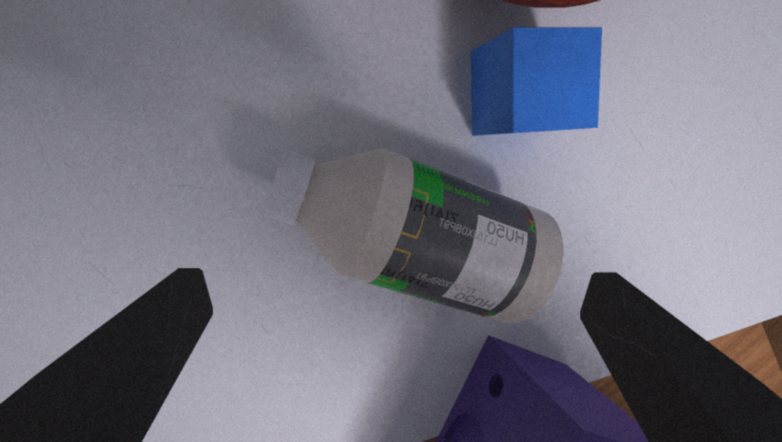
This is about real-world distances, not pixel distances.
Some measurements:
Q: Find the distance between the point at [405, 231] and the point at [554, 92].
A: 9 cm.
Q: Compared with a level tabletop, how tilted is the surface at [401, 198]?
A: 24 degrees.
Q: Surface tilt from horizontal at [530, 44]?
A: 0 degrees.
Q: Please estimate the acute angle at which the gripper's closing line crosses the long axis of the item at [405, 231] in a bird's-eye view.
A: 20 degrees.
